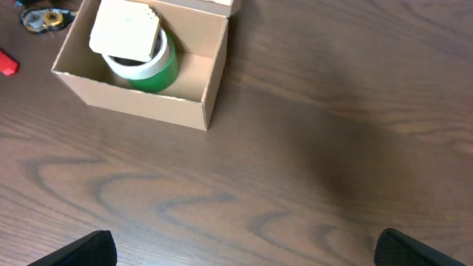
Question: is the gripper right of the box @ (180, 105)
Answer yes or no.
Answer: yes

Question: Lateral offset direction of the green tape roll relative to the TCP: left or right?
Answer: left

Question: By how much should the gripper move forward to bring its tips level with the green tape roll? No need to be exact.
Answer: 13 inches

